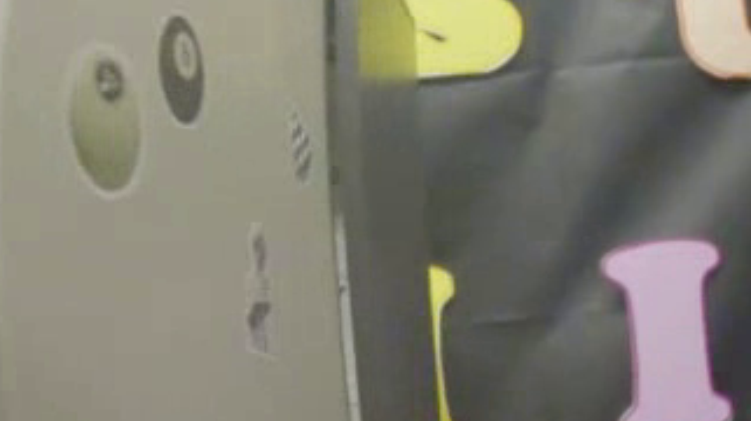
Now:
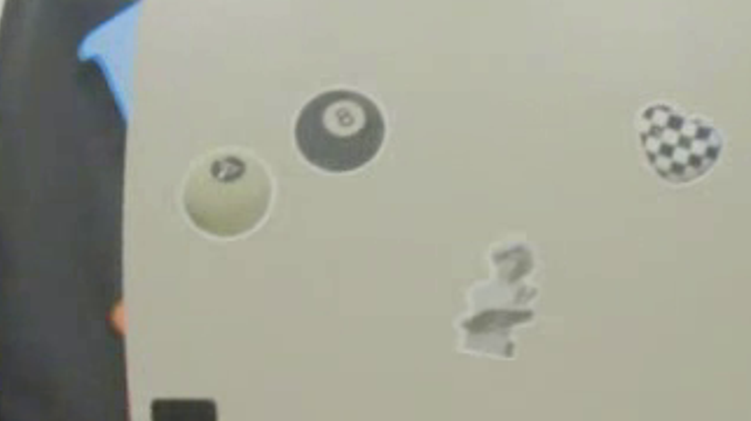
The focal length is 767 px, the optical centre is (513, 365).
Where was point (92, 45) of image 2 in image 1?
out of view
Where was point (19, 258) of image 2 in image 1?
out of view
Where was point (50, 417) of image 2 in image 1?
out of view
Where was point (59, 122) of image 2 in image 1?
out of view
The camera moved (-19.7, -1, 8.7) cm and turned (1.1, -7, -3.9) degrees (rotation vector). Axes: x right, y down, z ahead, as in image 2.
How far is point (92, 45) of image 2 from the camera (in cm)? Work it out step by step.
Match in image 1: out of view, so can't triangulate
Depth ≈ 93.4 cm
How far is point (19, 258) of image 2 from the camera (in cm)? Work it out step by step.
Match in image 1: out of view, so can't triangulate
Depth ≈ 93.0 cm
